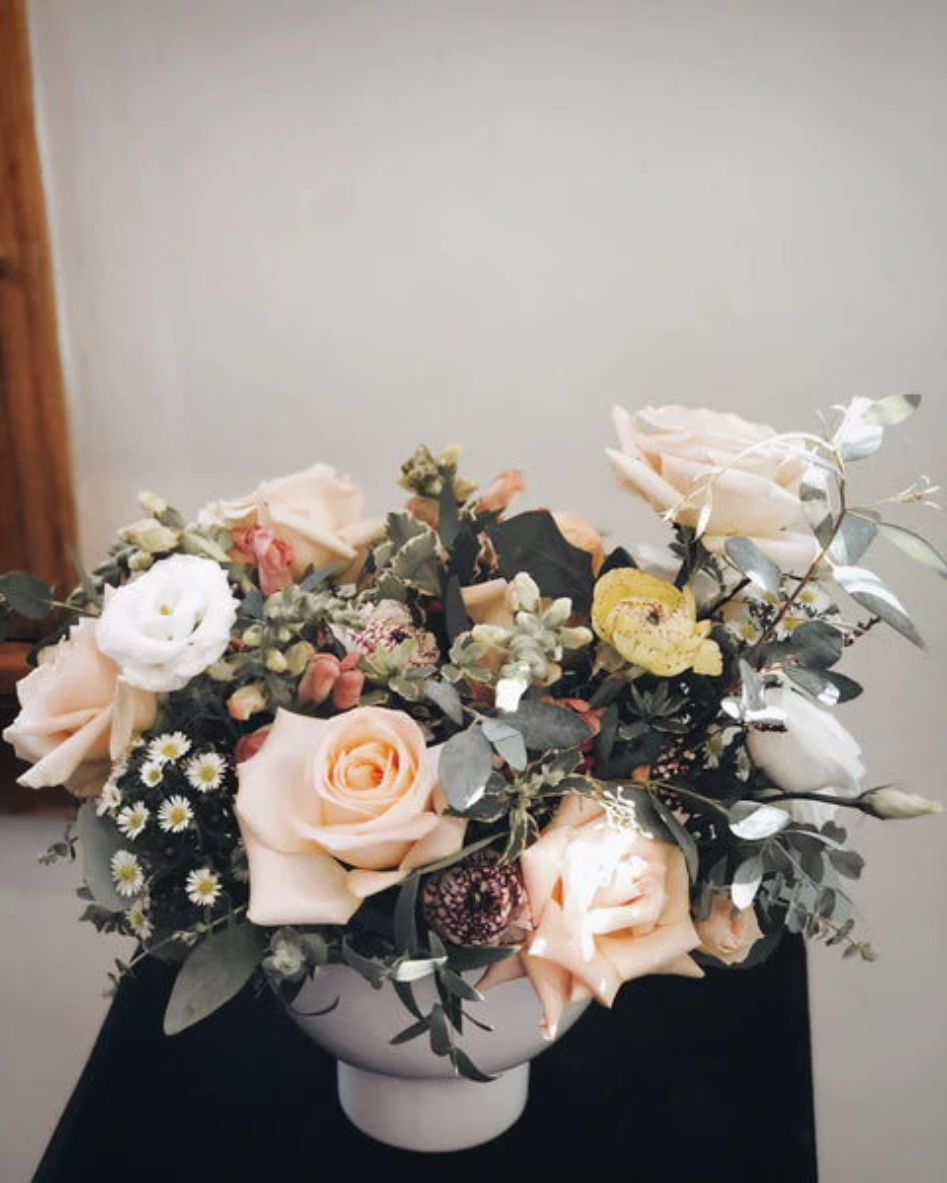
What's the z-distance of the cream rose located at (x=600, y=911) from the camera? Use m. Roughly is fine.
0.80 metres.
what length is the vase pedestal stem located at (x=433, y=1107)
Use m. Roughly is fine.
0.09 metres.
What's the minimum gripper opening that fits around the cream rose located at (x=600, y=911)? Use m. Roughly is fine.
0.08 metres.
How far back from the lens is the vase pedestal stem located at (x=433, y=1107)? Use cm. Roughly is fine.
93 centimetres.
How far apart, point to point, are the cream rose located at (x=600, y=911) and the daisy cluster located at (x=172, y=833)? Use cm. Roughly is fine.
20 centimetres.
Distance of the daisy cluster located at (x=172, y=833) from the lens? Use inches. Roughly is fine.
33 inches.
